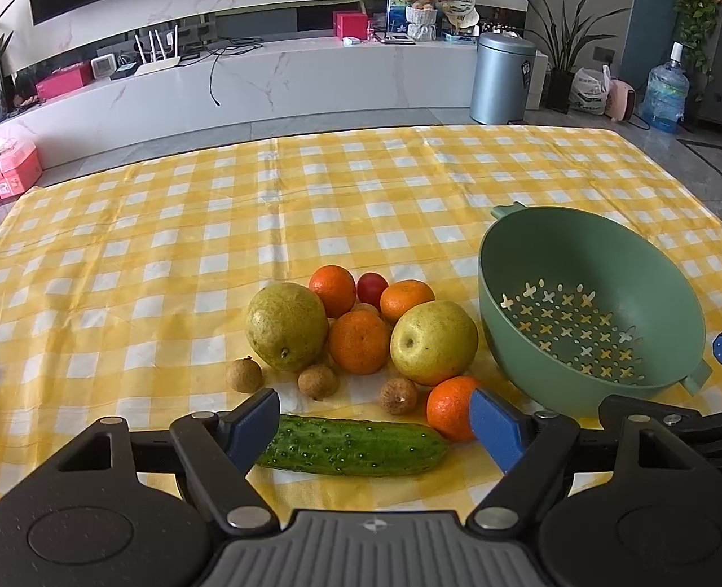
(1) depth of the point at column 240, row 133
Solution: Around 159.7 centimeters
